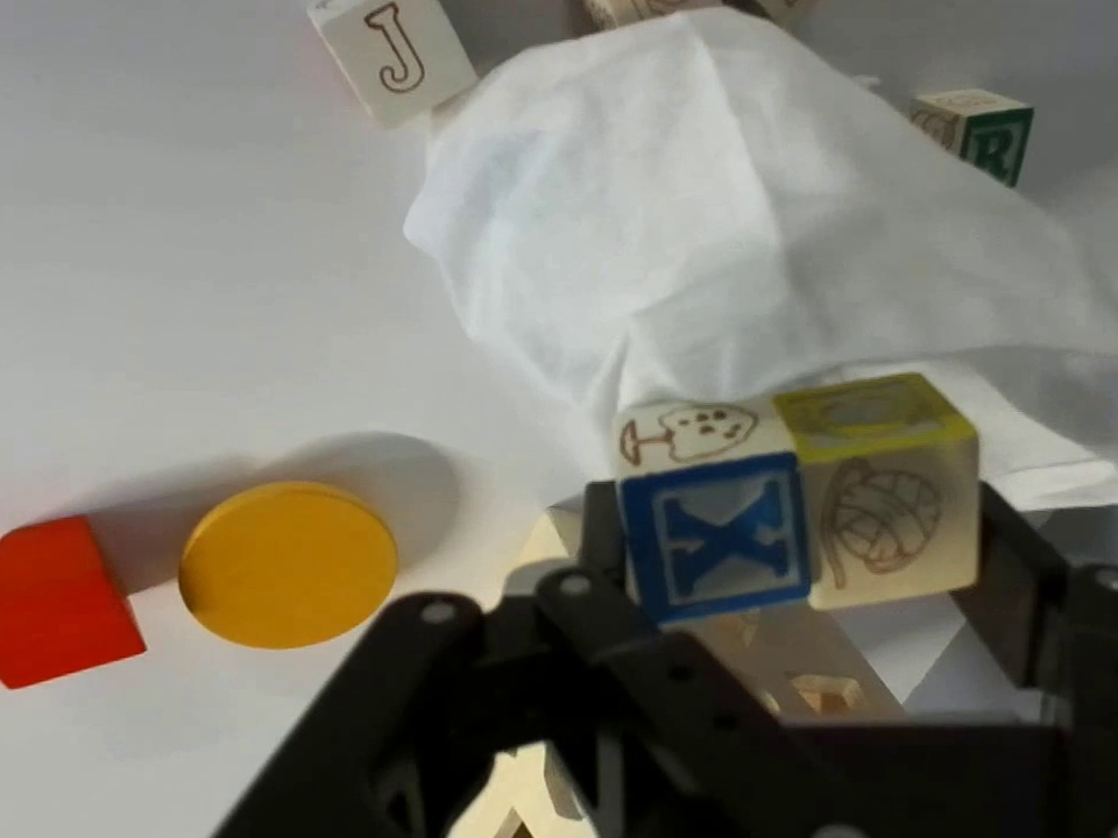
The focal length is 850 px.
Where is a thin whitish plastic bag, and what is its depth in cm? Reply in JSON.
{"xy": [722, 221], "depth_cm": 15.7}
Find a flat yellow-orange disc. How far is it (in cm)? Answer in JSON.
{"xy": [287, 568], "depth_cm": 30.1}
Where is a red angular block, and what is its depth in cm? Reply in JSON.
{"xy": [51, 606], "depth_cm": 26.2}
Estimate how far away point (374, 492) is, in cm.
32.2
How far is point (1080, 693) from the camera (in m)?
0.09
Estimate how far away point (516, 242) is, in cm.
19.8
